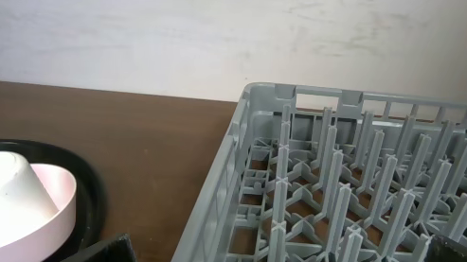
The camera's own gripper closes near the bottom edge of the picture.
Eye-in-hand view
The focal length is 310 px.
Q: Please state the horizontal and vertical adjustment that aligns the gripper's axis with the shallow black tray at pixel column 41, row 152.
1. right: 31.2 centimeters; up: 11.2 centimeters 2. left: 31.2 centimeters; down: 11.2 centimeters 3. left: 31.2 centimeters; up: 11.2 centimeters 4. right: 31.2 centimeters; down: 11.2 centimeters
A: 2
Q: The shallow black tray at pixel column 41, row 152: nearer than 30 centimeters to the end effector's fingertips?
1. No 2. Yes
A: 1
